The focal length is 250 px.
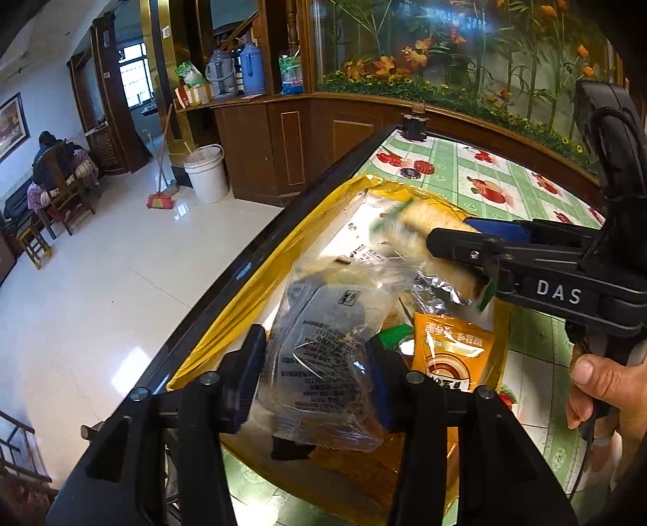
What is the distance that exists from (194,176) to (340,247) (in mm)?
1733

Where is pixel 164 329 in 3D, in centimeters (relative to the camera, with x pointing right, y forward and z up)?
(-72.1, 104.8, -31.3)

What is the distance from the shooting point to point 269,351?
10.0cm

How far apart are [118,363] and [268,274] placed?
50.17 inches

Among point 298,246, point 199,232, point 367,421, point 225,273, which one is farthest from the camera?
point 199,232

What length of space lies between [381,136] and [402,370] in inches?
21.35

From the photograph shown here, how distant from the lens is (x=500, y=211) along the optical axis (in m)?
0.30

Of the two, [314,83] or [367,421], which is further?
[314,83]

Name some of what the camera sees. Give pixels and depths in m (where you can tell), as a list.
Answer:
- wooden counter [283,142]: 1.331 m
- clear snack packet [324,344]

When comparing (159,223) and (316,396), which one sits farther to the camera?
(159,223)

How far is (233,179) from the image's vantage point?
1.65m

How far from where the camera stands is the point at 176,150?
1768 millimetres

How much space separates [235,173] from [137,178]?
1.90 meters

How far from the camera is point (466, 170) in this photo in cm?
39.7

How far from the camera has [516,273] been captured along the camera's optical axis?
0.07m

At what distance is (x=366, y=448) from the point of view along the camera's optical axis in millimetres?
79

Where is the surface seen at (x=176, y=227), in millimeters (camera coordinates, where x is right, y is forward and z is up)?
(-980, 1607, 275)

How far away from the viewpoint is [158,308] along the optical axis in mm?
1133
